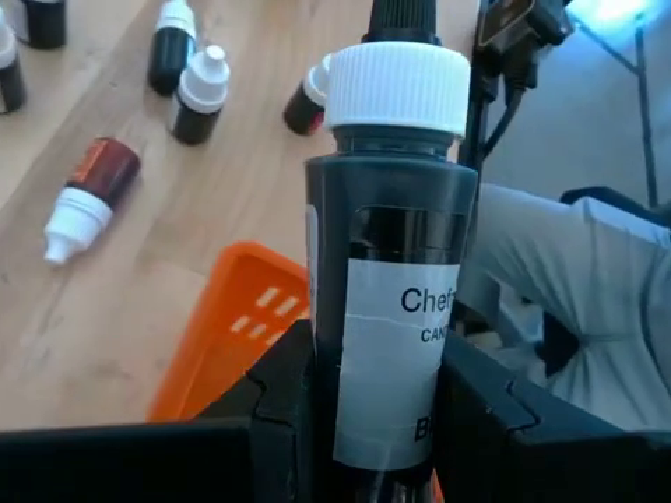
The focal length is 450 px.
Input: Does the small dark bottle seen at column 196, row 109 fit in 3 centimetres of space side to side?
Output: yes
